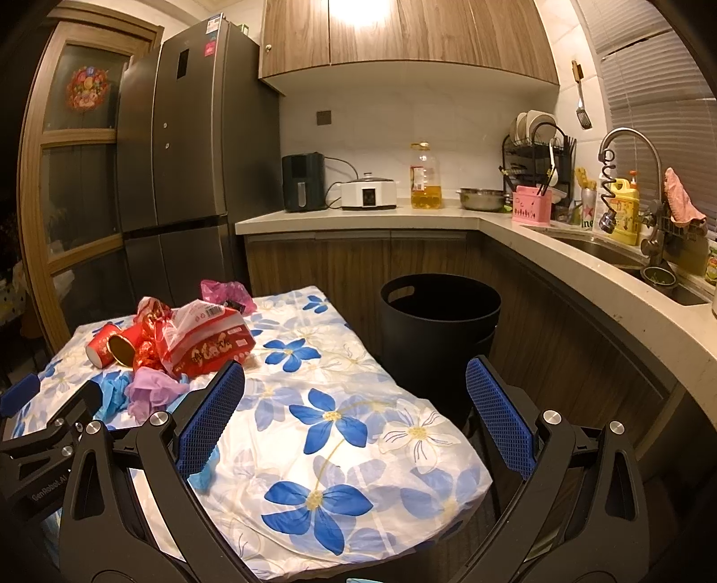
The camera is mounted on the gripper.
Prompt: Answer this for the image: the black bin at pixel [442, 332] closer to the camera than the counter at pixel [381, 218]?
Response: Yep

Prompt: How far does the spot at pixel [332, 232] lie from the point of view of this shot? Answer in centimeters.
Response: 104.0

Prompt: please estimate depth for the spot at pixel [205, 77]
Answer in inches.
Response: 28.6

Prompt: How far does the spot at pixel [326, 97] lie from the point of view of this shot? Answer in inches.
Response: 52.1

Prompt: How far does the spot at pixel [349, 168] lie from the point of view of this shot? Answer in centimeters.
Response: 144.4

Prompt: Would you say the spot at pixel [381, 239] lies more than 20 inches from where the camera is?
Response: Yep

